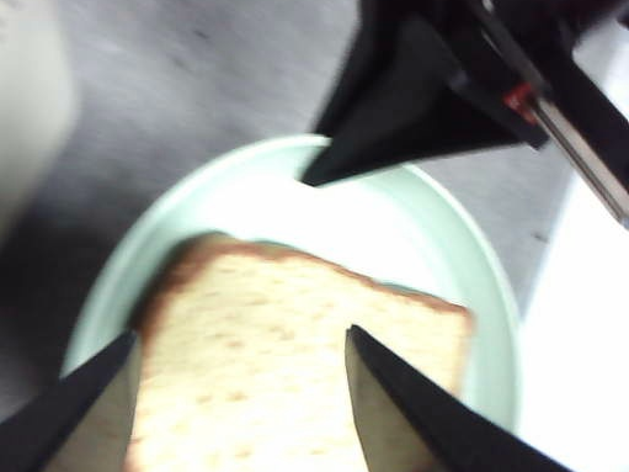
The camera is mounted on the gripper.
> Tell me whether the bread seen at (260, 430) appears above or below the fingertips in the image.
below
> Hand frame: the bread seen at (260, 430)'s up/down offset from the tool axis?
6.3 cm down
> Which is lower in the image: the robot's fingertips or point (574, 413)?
point (574, 413)
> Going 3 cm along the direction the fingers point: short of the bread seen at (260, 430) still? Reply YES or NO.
YES
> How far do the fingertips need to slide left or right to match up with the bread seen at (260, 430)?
0.4 cm right
